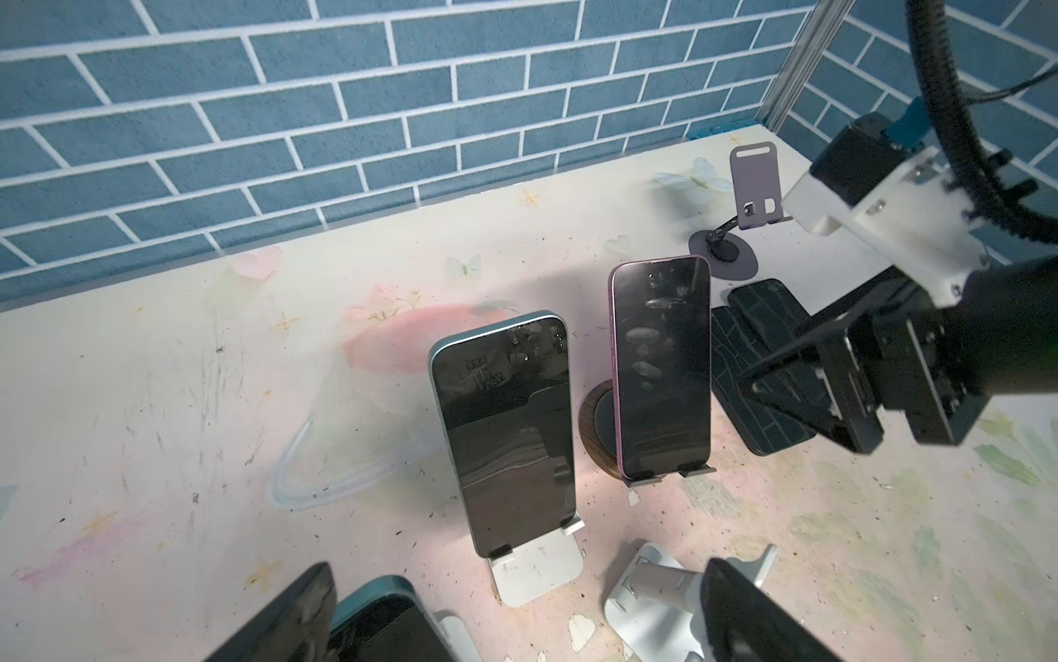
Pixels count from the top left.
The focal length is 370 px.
Tell me the width of the purple phone at 659,291 in the real world.
(A) 7 cm
(B) 15 cm
(A)
How long is the purple phone at 659,291 in reality?
(A) 14 cm
(B) 7 cm
(A)
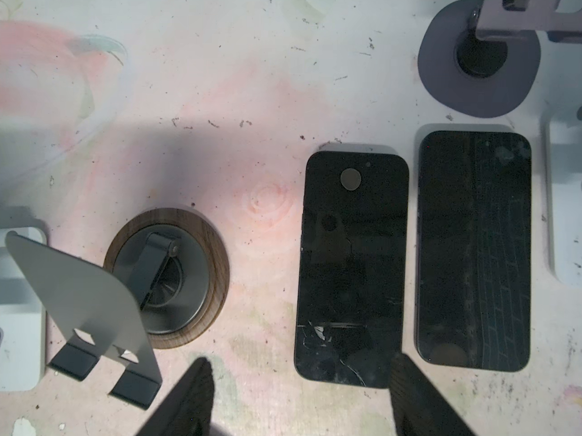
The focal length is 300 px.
Tell me the width of the phone at 354,204 in the real world.
(A) 15 cm
(B) 7 cm
(B)
